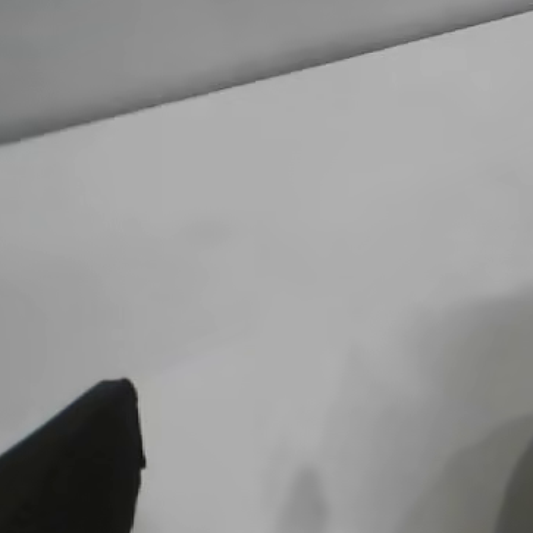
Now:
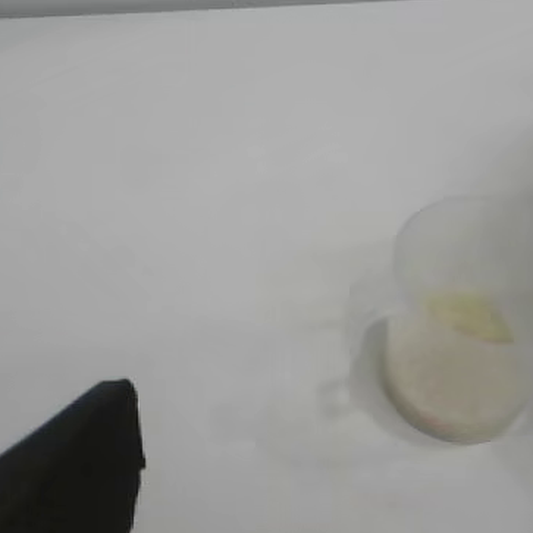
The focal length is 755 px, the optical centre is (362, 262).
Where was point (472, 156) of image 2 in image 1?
[355, 430]
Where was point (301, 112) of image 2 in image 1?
hidden
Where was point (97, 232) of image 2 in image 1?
out of view
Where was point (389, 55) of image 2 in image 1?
[212, 227]
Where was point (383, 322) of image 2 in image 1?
out of view
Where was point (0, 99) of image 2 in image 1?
out of view
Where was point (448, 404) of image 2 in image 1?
out of view
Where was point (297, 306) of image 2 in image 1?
out of view
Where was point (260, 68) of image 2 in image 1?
[10, 307]
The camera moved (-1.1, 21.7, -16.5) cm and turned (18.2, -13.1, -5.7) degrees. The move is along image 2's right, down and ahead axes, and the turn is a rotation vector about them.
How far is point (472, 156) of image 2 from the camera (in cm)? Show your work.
In image 1: (355, 430)
Lens distortion: small
Corrected for the turn = (355, 430) rotated by (-18.2, 13.1, 5.7) degrees = (510, 727)
Disparity in y = 727 - 156 = 571 px
Pixels from centre = 727 - 262 = 465 px
Depth = (focal length * move down - pixels from centre * move ahead) / disparity = (755 * 21.7 - 465 * (-16.5)) / 571 = (16383.5 - (-7672.5)) / 571 = 24056 / 571 = 42.1 cm
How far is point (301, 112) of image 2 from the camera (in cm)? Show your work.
In image 1: hidden, so can't triangulate
Depth ~ 43.1 cm
